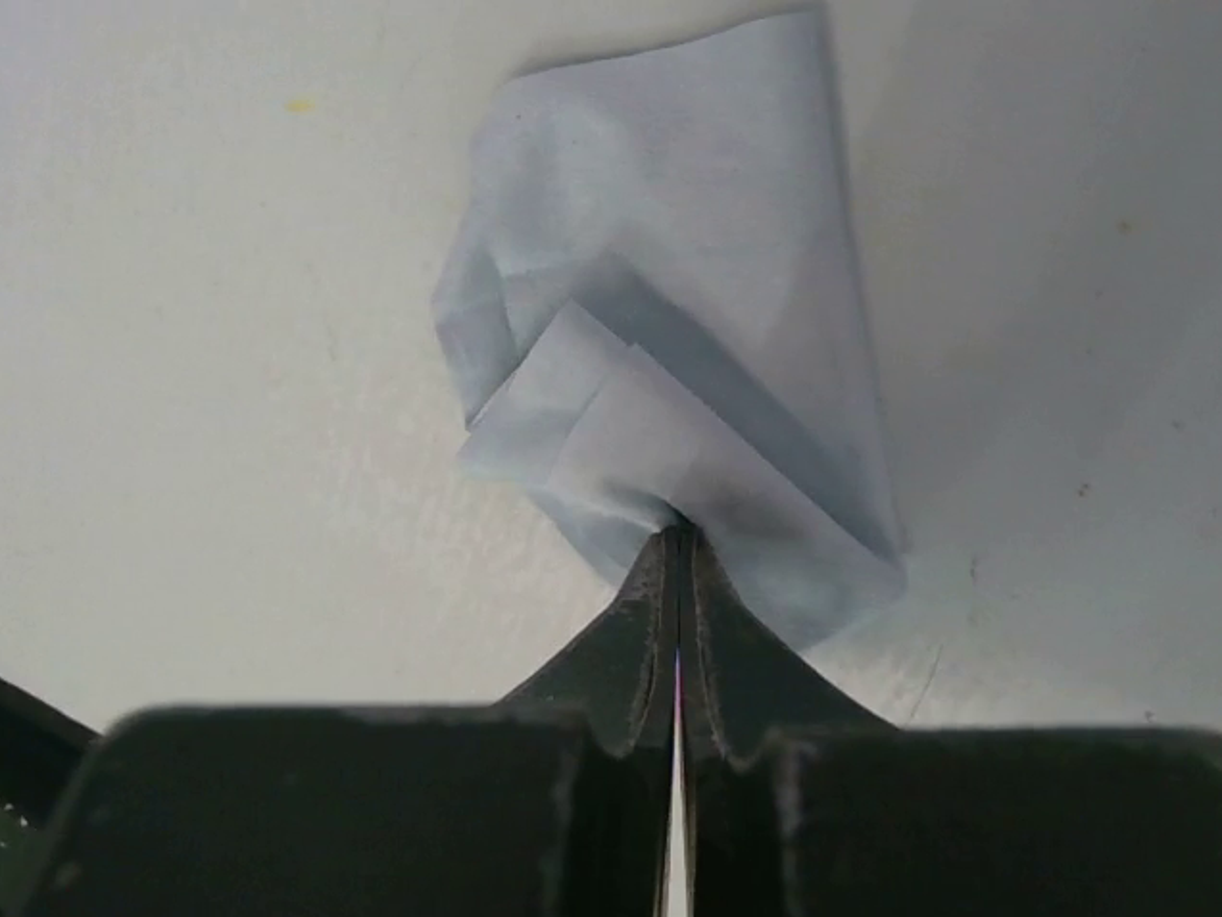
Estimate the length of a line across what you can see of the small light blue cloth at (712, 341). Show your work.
Actual span ≈ 7.4 cm
Opposite edges: (454, 380), (863, 319)
Span in the image = sqrt((863 - 454)^2 + (380 - 319)^2) = 414 px
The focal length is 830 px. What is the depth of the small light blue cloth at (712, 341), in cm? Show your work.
Depth = focal length * actual span / span in the image = 830 * 7.4 / 414 = 14.8 cm
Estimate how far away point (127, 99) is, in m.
0.155
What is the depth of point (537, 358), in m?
0.142
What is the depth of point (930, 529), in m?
0.142
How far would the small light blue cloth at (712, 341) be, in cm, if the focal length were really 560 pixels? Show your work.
Depth = focal length * actual span / span in the image = 560 * 7.4 / 414 = 10.0 cm
